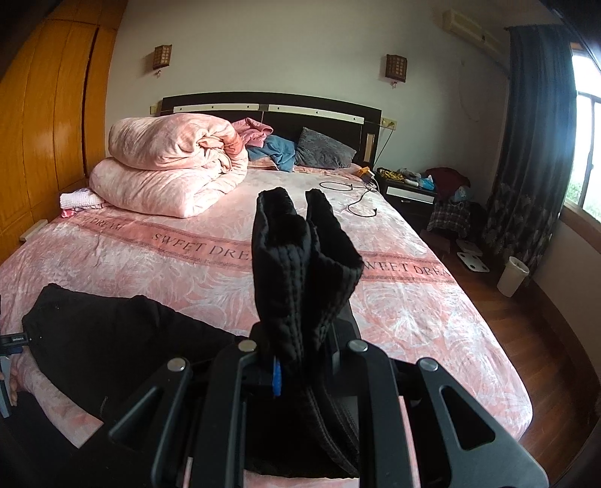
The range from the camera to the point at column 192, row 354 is 0.30 metres.
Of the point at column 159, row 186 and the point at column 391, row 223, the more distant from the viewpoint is the point at column 391, row 223.
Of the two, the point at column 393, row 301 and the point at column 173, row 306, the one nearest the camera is the point at column 173, row 306.
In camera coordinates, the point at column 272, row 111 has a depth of 1.67 metres.
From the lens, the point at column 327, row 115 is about 1.70 metres away.
